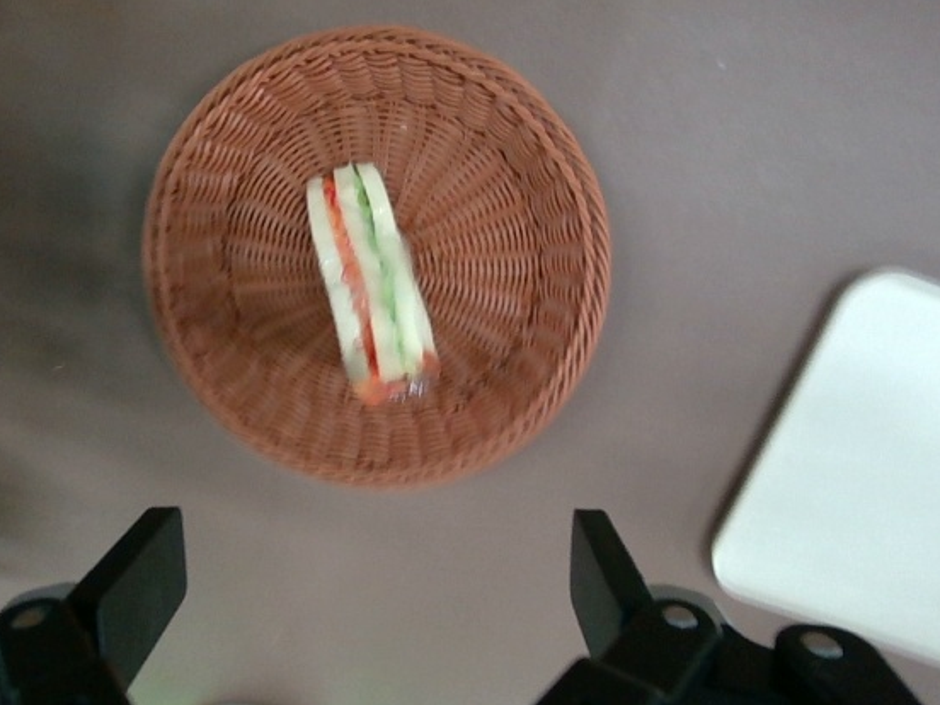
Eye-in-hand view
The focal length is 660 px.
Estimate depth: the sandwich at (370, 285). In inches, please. 14.9 inches
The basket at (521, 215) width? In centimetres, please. 29.2 centimetres
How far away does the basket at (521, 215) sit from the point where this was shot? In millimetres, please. 448 millimetres
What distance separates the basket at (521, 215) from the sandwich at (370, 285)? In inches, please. 5.1 inches
